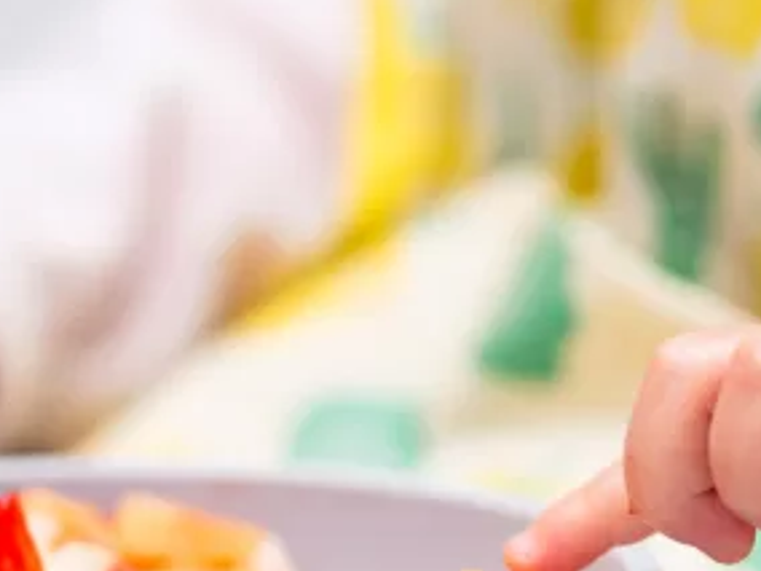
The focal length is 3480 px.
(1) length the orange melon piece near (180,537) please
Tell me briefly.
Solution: Around 2.6 cm long.
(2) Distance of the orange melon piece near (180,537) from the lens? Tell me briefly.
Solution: The camera is 64.6 cm from the orange melon piece near (180,537).
